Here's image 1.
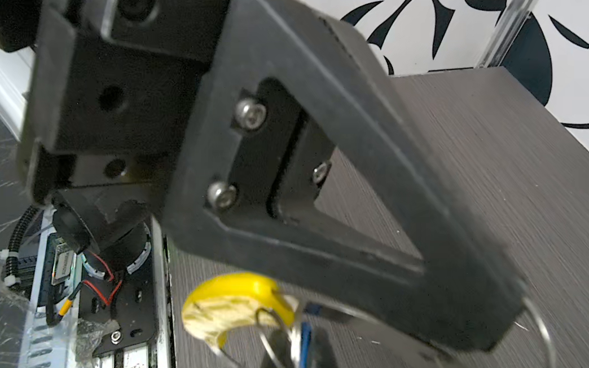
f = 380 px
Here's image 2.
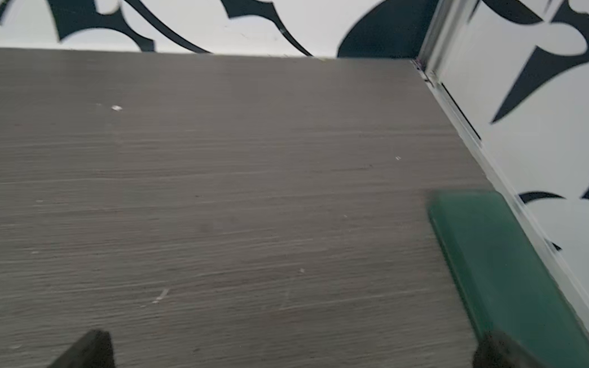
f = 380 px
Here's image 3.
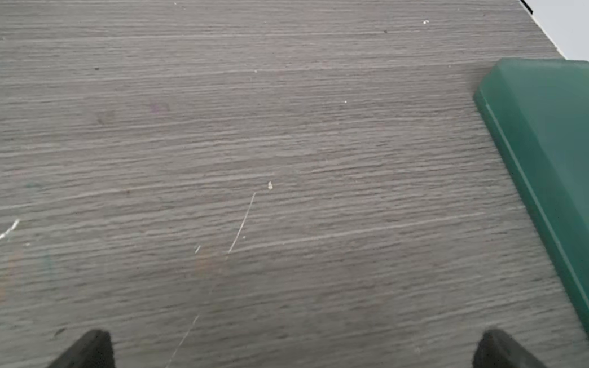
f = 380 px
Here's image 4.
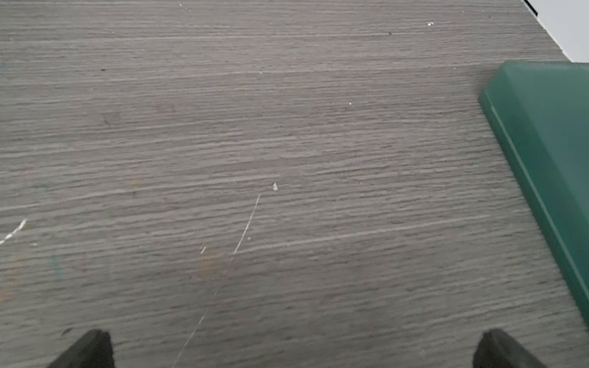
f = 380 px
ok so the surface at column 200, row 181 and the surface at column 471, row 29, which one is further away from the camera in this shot surface at column 471, row 29
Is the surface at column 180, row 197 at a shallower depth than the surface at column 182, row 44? Yes
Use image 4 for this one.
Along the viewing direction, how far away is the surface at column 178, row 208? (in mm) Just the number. 171
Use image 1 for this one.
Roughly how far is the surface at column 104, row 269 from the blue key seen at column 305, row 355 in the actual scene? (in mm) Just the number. 365
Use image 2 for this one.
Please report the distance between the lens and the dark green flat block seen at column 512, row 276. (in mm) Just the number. 307
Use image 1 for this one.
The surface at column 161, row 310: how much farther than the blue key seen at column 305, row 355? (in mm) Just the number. 324
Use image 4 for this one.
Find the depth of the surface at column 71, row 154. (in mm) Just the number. 176
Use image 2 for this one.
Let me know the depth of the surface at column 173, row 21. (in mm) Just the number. 486
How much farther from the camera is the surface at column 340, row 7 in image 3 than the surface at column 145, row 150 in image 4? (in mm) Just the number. 79
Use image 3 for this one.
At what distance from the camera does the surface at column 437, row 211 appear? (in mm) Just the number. 188
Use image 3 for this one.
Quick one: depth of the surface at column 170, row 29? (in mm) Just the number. 226
